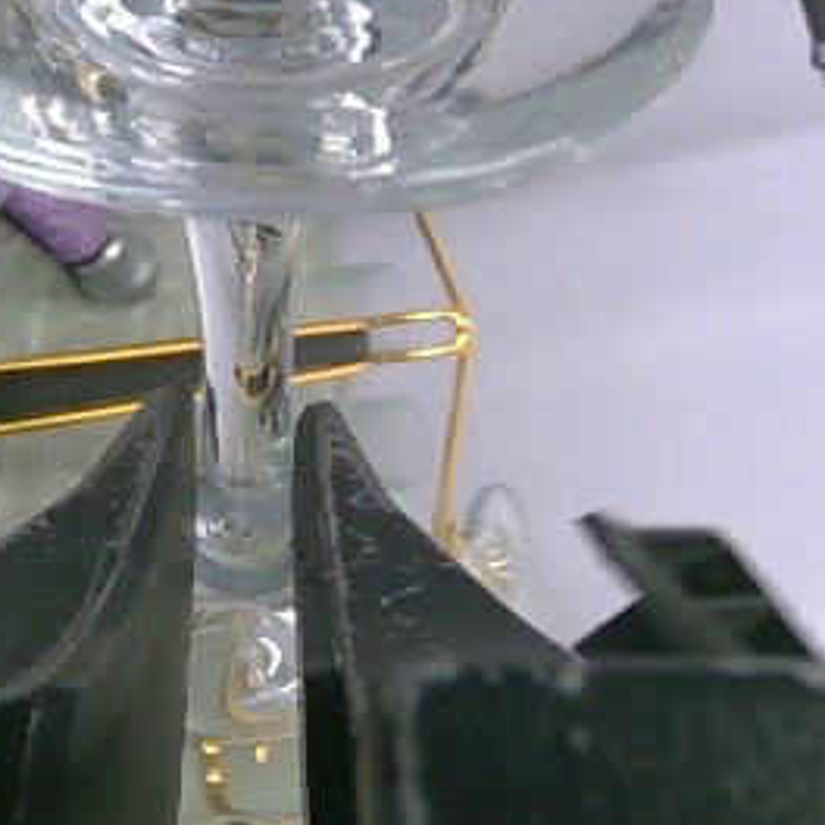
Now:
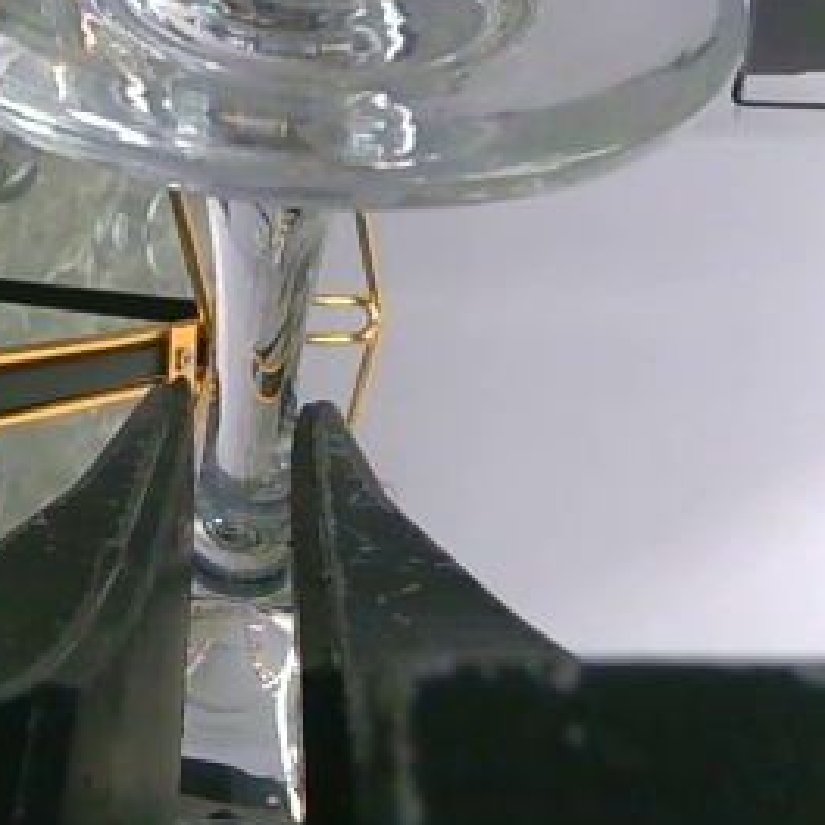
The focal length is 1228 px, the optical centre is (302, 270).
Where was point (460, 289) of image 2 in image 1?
[612, 327]
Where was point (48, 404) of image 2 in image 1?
[97, 407]
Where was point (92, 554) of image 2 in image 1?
on the gripper
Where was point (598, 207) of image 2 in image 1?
[735, 219]
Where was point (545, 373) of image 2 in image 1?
[715, 396]
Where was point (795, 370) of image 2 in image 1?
out of view
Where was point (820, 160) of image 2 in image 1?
out of view
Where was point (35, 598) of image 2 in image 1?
on the gripper
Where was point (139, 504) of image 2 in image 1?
on the gripper
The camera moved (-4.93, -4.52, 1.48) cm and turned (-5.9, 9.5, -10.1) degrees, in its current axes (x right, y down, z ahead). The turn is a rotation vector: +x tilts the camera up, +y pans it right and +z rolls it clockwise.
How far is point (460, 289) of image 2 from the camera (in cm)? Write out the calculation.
In image 1: (612, 327)
Lens distortion: small
With the camera's turn undone = (612, 327) rotated by (5.9, -9.5, 10.1) degrees = (400, 235)
Shift in x = 400 - 460 = -60 px
Pixels from centre = 400 - 302 = 98 px
Depth = (focal length * move right - pixels from centre * move ahead) / shift = (1228 * (-4.93) - 98 * 1.48) / (-60) = (-6054.04 - 145.04) / (-60) = -6199.08 / (-60) = 103.3 cm
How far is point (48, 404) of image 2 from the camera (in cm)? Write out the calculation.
In image 1: (97, 407)
Lens distortion: small
With the camera's turn undone = (97, 407) rotated by (5.9, -9.5, 10.1) degrees = (-129, 226)
Shift in y = 226 - 404 = -178 px
Pixels from centre = 226 - 270 = -44 px
Depth = (focal length * move down - pixels from centre * move ahead) / shift = (1228 * (-4.52) - (-44) * 1.48) / (-178) = (-5550.56 - (-65.12)) / (-178) = -5485.44 / (-178) = 30.8 cm
